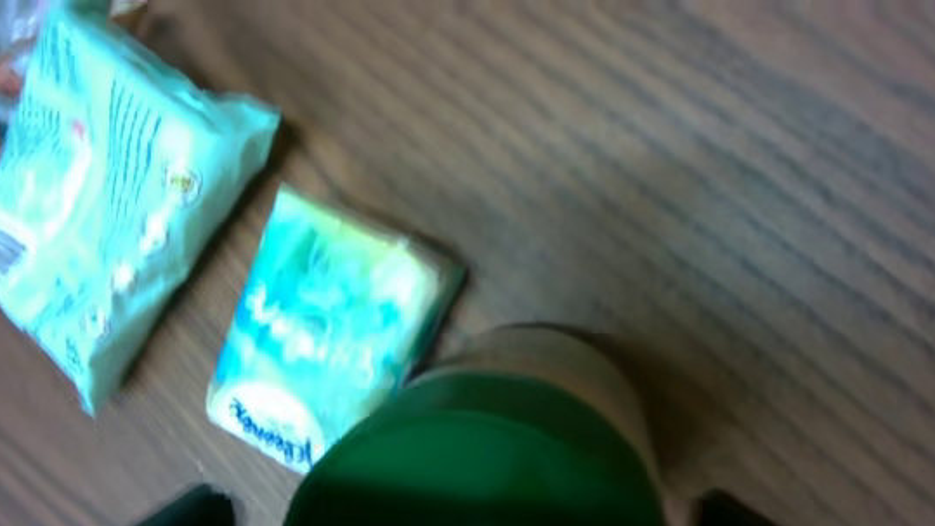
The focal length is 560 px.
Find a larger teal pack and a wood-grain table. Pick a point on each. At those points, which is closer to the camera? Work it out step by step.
Larger teal pack: at (91, 191), depth ≈ 17.0 cm
Wood-grain table: at (828, 207), depth ≈ 14.4 cm
Comparison: 14.4 < 17.0
Closer: wood-grain table
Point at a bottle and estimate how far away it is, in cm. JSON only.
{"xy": [479, 469], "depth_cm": 8.5}
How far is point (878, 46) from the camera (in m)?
0.137
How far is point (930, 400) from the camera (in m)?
0.143
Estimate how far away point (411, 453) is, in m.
0.086
